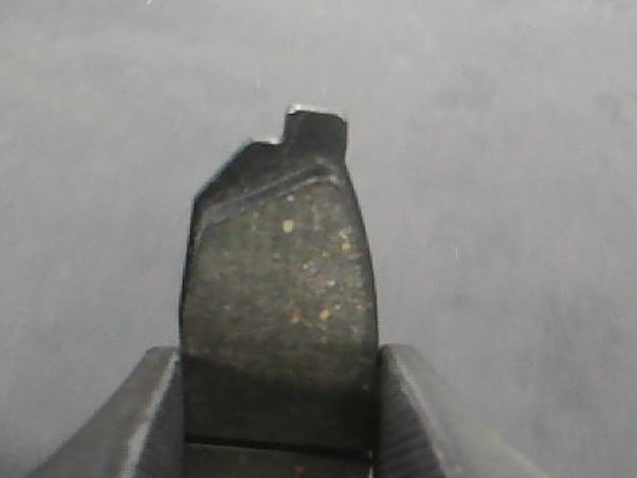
A string stretched from the spot at pixel (x=371, y=399) to the spot at pixel (x=306, y=295) would measure 2.1 cm.
A string stretched from the spot at pixel (x=301, y=235) to the spot at pixel (x=446, y=167) would measure 37.9 cm.
A string stretched from the spot at pixel (x=620, y=92) to the spot at pixel (x=156, y=35) would measure 37.7 cm.
